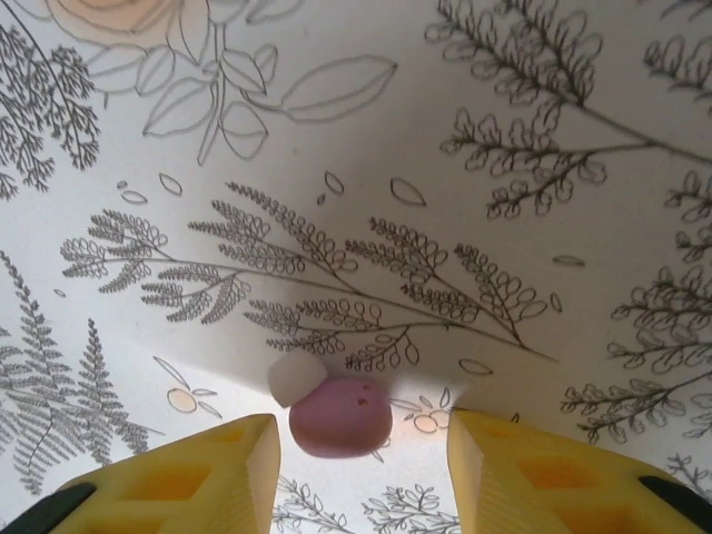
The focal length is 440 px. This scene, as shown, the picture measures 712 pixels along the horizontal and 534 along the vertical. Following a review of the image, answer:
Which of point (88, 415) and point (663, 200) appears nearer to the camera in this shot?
point (663, 200)

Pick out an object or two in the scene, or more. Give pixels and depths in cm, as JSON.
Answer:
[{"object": "floral counter", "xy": [501, 167], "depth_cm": 6.9}]

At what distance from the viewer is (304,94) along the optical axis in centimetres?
7.3

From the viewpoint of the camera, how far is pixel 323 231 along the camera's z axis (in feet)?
0.270

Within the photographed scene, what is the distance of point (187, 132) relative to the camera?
0.082 m

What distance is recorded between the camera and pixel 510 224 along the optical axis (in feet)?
0.238

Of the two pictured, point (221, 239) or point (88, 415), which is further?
point (88, 415)

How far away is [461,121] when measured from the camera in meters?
0.068

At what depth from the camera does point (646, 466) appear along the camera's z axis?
66 millimetres

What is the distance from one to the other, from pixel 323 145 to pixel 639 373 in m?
0.069

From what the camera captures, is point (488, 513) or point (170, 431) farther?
point (170, 431)

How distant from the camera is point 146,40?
77mm

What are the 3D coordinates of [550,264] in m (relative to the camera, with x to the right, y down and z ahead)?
(0.032, 0.000, 0.074)

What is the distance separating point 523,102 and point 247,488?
0.074 metres

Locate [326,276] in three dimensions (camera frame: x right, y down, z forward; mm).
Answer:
(-6, 2, 86)

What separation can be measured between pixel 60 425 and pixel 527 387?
13.6cm

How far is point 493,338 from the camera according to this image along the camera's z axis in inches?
3.22
